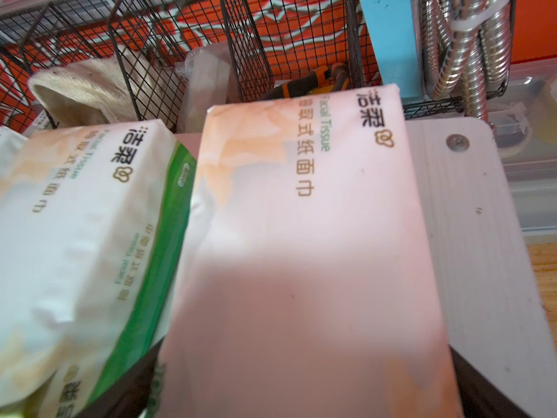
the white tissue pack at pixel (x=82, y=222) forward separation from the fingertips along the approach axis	2.5 cm
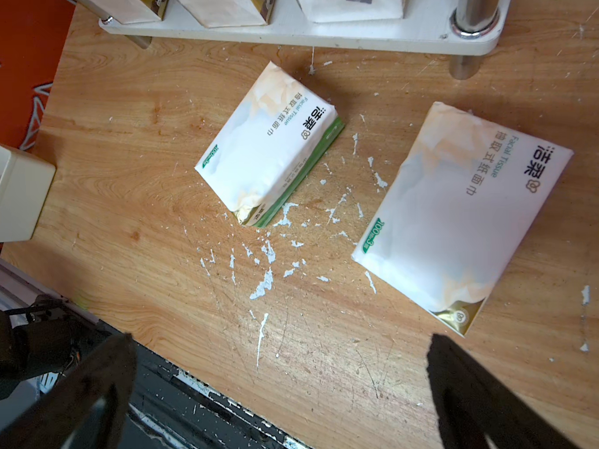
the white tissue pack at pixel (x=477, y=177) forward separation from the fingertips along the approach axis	12.4 cm
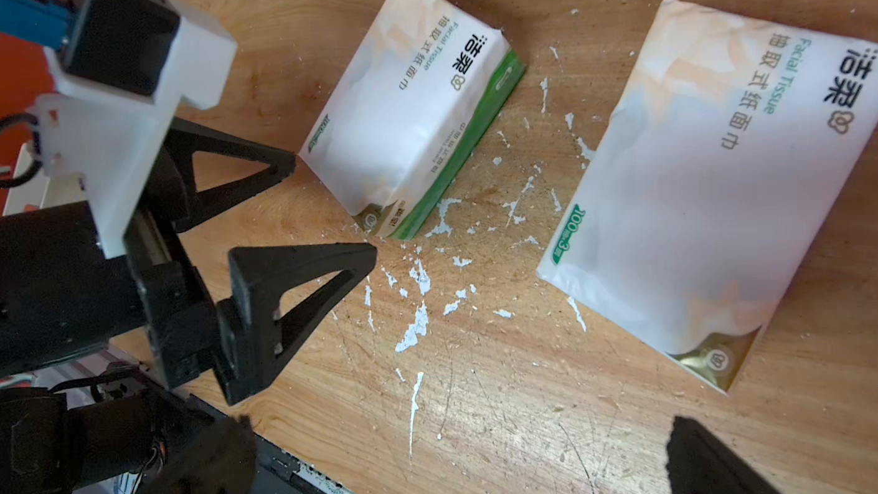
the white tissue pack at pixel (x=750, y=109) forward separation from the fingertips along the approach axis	10.1 cm
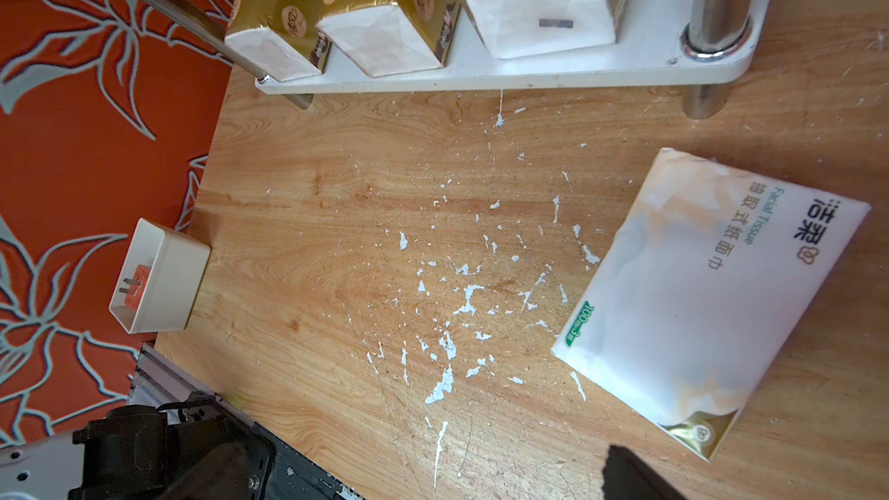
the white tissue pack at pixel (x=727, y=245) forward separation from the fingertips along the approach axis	10.6 cm
